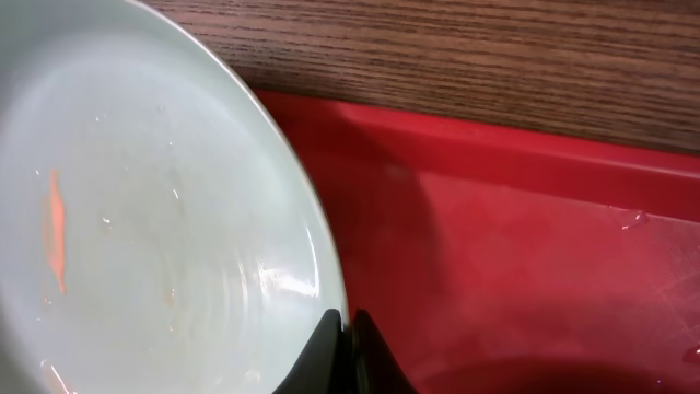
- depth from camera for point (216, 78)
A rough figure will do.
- About 0.11 meters from the camera.
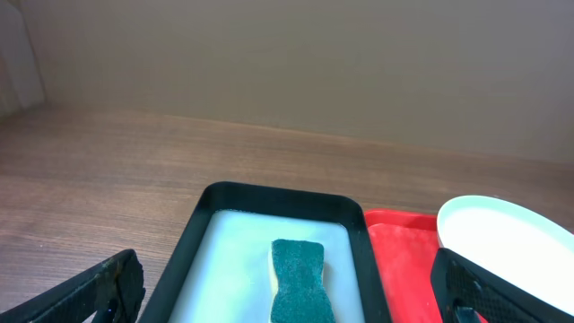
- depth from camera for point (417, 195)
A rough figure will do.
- About 0.46 meters from the camera.
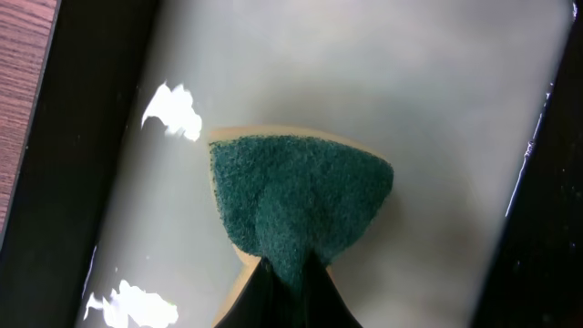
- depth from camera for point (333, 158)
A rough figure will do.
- About 0.10 meters from the camera.
